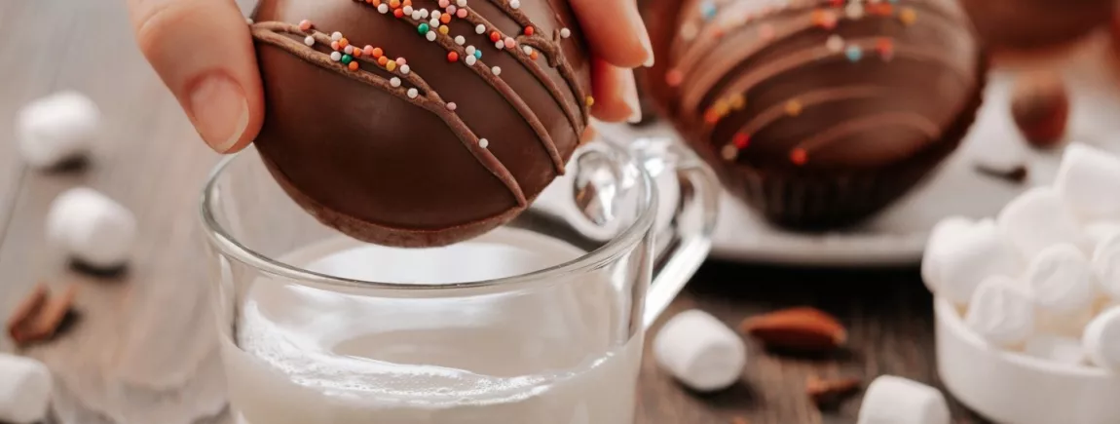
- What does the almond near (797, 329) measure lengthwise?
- Roughly 0.023 m.
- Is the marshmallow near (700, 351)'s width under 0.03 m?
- Yes
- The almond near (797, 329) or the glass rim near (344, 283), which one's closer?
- The glass rim is closest.
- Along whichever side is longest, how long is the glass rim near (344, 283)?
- Roughly 0.071 m at its longest.
